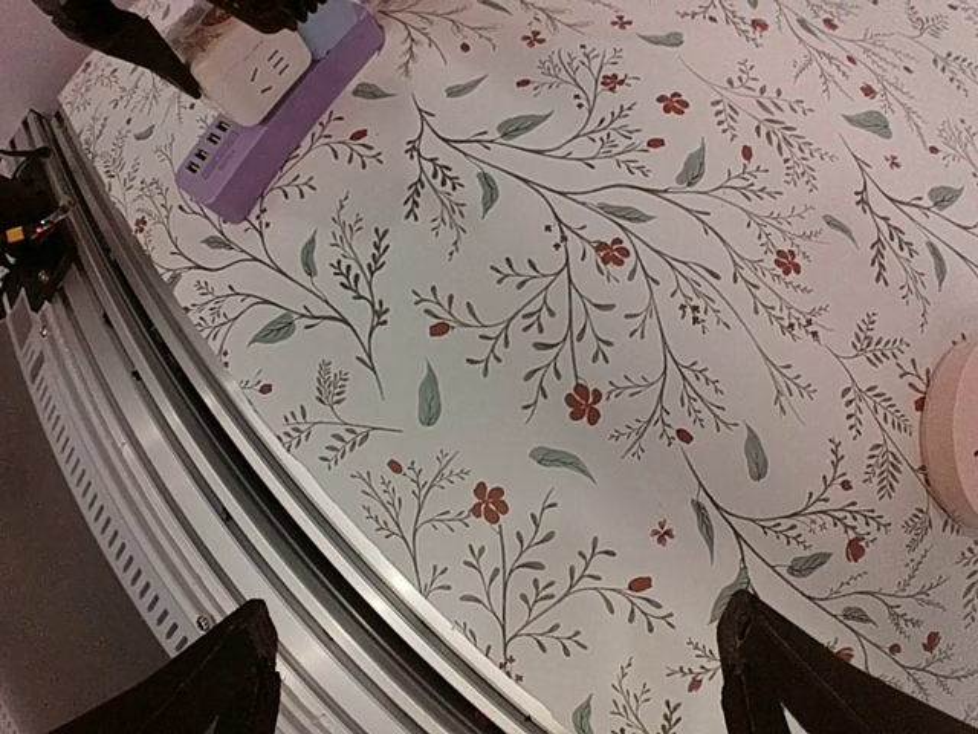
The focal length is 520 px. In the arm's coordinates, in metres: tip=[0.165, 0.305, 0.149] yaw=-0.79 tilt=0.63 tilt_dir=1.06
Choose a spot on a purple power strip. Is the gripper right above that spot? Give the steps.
Purple power strip: pixel (225, 175)
Spot straight below the gripper: (557, 531)
Error right in the picture ≈ -0.176 m
Error up in the picture ≈ 0.192 m
Picture right, in the arm's axes = (cos(yaw), sin(yaw)) = (cos(-0.79), sin(-0.79)) = (0.704, -0.710)
Picture up, in the arm's axes = (-sin(yaw), cos(yaw)) = (0.710, 0.704)
Move = error right × picture right + error up × picture up = -0.176 × (0.704, -0.710) + 0.192 × (0.710, 0.704) = (0.012, 0.260) m
Target = tip + move = (0.165, 0.305) + (0.012, 0.260) = (0.177, 0.565) m
Length of the move = √(0.012² + 0.260²) = 0.260 m
Lined up (within 0.02 m)? 0.260 ≥ 0.02, so no
